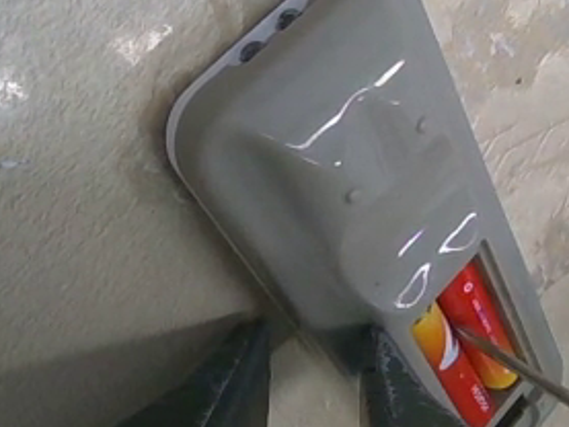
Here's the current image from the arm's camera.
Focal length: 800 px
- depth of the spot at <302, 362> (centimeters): 16
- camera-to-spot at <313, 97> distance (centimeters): 12
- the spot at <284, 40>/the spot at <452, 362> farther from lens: spot at <452, 362>
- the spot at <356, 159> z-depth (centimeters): 13
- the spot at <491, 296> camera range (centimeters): 17
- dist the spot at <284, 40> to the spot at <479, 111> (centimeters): 7
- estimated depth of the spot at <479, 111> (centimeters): 17
